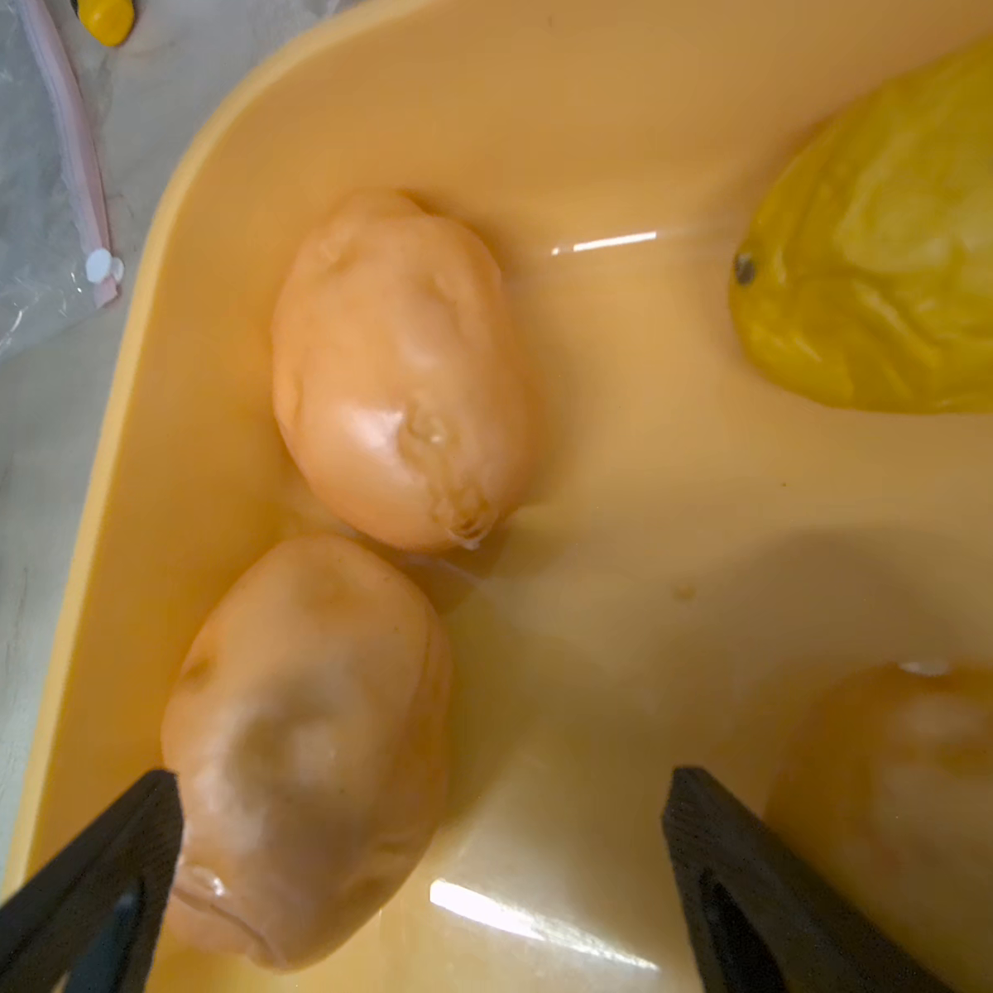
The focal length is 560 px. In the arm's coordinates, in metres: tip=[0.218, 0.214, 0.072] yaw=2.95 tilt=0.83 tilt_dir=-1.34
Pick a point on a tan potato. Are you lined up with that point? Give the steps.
Tan potato: pixel (308, 705)
Where the gripper would land if lowered vertically: (519, 759)
Error right in the picture ≈ -0.030 m
Error up in the picture ≈ 0.014 m
Picture right, in the arm's axes = (cos(yaw), sin(yaw)) = (cos(2.95), sin(2.95)) = (-0.982, 0.190)
Picture up, in the arm's axes = (-sin(yaw), cos(yaw)) = (-0.190, -0.982)
Move = error right × picture right + error up × picture up = -0.030 × (-0.982, 0.190) + 0.014 × (-0.190, -0.982) = (0.027, -0.019) m
Goal = tip + move = (0.218, 0.214) + (0.027, -0.019) = (0.245, 0.195) m
Distance to move = √(0.027² + (-0.019)²) = 0.033 m
Lined up (within 0.02 m)? 0.033 ≥ 0.02, so no
